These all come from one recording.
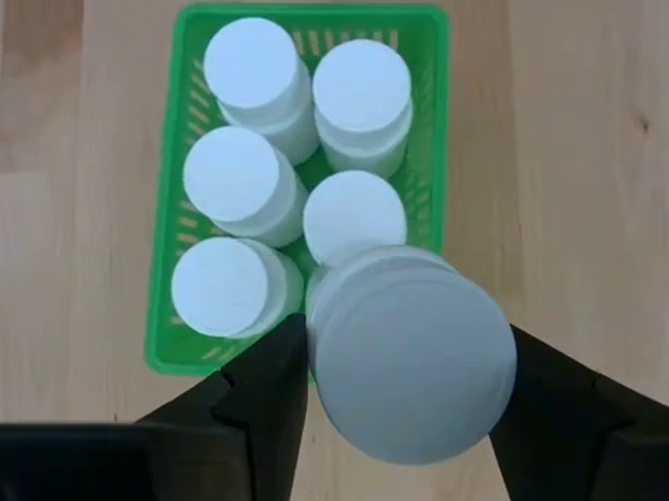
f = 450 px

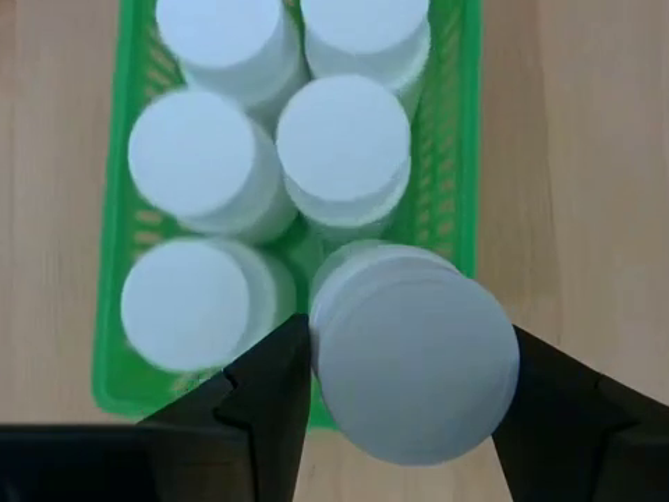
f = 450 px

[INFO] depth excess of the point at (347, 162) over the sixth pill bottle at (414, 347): 4.3 cm.
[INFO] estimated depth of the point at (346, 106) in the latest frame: 12.2 cm.
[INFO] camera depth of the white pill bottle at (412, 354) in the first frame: 7.8 cm.
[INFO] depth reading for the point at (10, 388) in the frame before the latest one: 23.4 cm.
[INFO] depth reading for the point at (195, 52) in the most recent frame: 12.6 cm.
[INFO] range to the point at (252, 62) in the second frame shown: 12.7 cm.
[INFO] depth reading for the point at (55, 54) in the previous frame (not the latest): 25.5 cm.
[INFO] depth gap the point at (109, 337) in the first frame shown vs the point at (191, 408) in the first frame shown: 17.2 cm.
